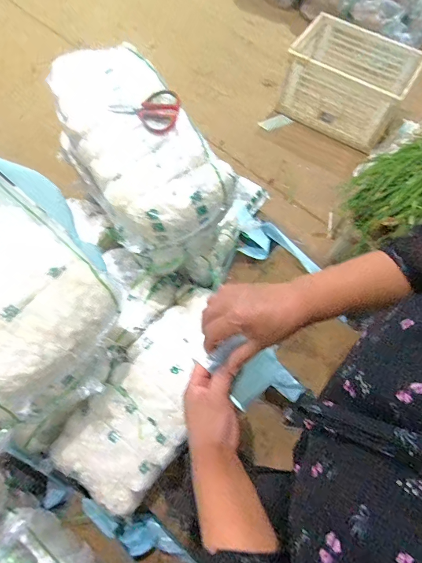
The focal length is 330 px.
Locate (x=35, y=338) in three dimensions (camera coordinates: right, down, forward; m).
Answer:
(-0.332, 0.107, 0.631)

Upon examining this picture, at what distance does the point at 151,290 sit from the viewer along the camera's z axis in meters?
1.044

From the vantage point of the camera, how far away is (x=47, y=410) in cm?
77.2

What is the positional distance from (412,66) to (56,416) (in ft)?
7.631

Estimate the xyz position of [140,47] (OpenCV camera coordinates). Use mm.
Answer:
(-440, -1463, 2096)

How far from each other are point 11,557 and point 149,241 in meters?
0.723

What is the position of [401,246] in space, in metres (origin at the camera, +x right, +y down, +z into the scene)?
(0.589, -0.108, 1.032)

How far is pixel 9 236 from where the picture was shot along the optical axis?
67.4 centimetres

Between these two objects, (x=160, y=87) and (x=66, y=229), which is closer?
(x=160, y=87)

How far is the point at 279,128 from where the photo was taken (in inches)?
70.42

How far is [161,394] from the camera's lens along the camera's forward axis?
0.908m

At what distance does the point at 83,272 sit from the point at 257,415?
718 millimetres

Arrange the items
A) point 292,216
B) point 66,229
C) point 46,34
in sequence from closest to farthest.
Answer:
point 66,229
point 292,216
point 46,34

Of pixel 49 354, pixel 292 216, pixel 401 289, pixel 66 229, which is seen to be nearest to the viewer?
pixel 401 289

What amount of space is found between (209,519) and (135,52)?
1031 mm

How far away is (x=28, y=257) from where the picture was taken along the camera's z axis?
2.178 feet

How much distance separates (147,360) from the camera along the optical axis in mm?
938

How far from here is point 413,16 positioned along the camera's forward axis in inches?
81.99

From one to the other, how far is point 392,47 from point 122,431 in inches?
83.68

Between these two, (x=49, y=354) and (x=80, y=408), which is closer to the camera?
(x=49, y=354)

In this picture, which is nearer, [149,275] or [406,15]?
[149,275]

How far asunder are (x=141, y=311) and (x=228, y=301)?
2.182ft

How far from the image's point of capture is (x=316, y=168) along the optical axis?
1.647 metres
